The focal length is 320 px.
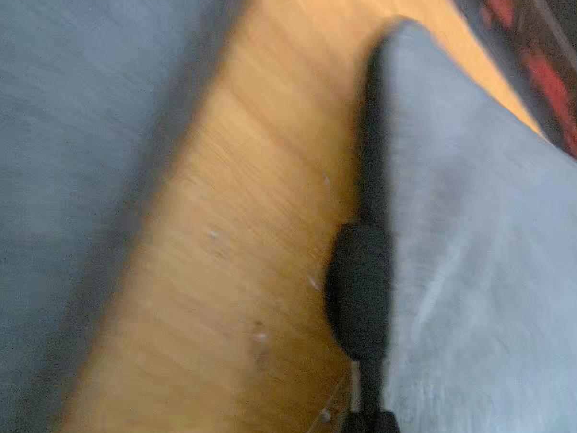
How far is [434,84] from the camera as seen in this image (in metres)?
0.160

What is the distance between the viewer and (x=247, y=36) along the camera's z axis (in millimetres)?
157

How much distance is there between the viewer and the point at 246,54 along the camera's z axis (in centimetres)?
15.5

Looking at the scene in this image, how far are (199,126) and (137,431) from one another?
0.102 metres

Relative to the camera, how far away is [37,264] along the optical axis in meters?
0.113

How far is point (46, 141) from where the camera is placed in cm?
12.2

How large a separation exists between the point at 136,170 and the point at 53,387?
67 mm

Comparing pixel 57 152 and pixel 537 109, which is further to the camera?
pixel 537 109

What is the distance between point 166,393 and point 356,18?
191mm

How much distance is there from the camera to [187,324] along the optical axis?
0.123 meters

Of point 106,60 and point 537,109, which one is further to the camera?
point 537,109

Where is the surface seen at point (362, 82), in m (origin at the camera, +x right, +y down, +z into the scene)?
(0.041, -0.066, 0.172)

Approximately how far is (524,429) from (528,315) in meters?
0.042

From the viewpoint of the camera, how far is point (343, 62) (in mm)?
172

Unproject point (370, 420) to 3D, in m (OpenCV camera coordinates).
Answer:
(0.023, 0.054, 0.084)

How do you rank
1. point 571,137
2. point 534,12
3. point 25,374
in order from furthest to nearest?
point 571,137 → point 534,12 → point 25,374

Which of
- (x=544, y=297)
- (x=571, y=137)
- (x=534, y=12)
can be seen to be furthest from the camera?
(x=571, y=137)

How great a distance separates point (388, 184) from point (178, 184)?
0.269ft

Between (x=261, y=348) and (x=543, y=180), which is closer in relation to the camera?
(x=261, y=348)

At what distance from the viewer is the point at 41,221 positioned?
116mm

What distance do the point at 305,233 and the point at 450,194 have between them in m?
0.066

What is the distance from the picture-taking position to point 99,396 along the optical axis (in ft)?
0.361

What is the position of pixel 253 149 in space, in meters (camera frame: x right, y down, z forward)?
(-0.013, -0.026, 0.146)
